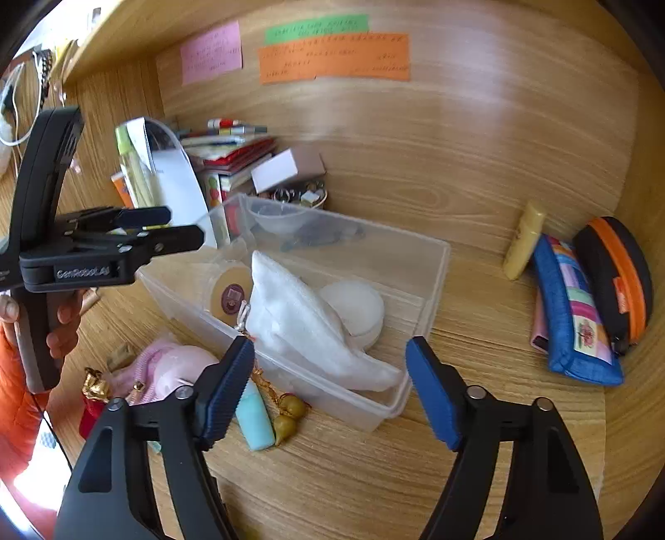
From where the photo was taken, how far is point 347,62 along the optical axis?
9.02 inches

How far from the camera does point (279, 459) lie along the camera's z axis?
0.152 meters

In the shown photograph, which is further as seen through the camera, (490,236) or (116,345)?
(490,236)

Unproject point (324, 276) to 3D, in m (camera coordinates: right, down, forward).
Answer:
(-0.005, 0.001, 0.293)

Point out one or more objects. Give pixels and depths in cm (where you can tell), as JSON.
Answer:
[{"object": "white round case", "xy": [357, 307], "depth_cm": 21.6}, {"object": "white cloth", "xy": [299, 320], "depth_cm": 13.5}, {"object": "yellow bottle", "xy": [521, 241], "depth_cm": 23.6}, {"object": "mint tube", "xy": [254, 420], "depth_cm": 16.5}, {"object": "clear plastic bin", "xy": [432, 265]}]

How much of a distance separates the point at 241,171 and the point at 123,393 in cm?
29.2

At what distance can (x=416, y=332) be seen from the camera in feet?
0.730

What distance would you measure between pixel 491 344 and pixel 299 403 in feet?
0.623

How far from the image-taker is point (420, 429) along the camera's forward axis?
16.3cm

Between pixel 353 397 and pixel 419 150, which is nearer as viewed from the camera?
pixel 353 397

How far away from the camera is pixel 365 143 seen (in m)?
0.297

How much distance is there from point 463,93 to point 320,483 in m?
0.390

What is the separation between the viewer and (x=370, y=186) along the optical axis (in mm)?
334

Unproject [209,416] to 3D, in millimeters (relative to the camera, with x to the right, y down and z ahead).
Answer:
(-36, 42, 62)

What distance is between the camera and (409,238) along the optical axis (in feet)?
0.739

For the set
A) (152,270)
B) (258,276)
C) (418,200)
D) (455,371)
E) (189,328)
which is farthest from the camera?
(418,200)

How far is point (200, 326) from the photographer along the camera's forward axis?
20.5cm

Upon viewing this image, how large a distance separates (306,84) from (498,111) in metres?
0.240
